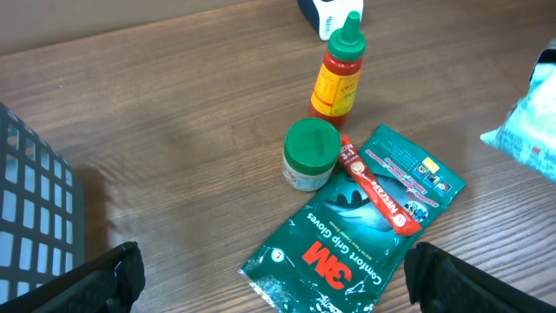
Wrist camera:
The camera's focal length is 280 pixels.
(1) if the hand moves 3in straight ahead, does it still fall short of the green pouch at pixel (321, 268)
(1) No (2) Yes
Solution: 2
(2) if the hand moves 3.9in straight ahead, does it still fall short of the green lid at pixel (311, 147)
(1) No (2) Yes
Solution: 2
(3) if the hand moves 7in straight ahead, does it still fall short of the bottle at pixel (331, 103)
(1) Yes (2) No
Solution: 1
(4) In the hand cam, gripper up or down to aim squarely at the green pouch at pixel (321, 268)?
(1) down (2) up
Solution: 1
(5) Which side of the fingers is the green lid at pixel (311, 147) on, and how far over?
(1) 1.5in right (2) 1.5in left
Solution: 1
(6) pointing line of jaws within 1.3in of the bottle at pixel (331, 103)
(1) Yes (2) No
Solution: 2
(7) Does the end effector need a leftward or rightward shift to align with the green pouch at pixel (321, 268)?
(1) right (2) left
Solution: 1
